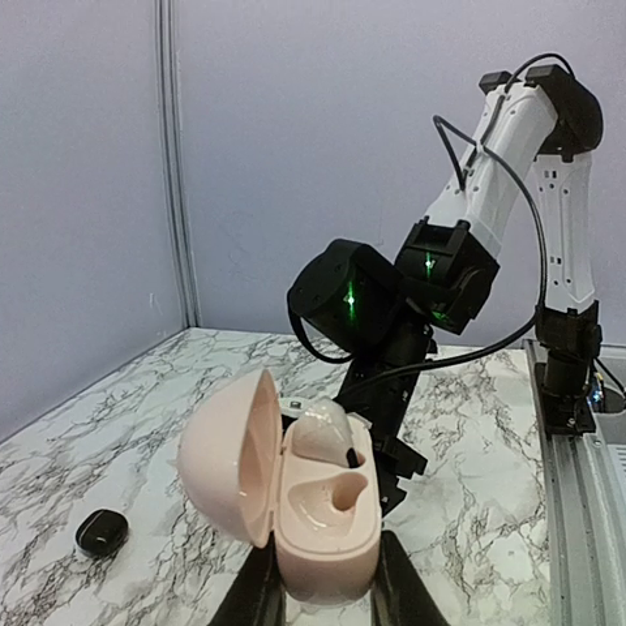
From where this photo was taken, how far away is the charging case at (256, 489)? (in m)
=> 0.079m.
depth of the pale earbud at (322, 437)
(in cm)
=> 9.4cm.
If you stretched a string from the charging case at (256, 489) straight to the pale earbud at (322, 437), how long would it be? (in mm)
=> 20mm.
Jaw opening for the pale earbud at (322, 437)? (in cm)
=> 1.3cm.
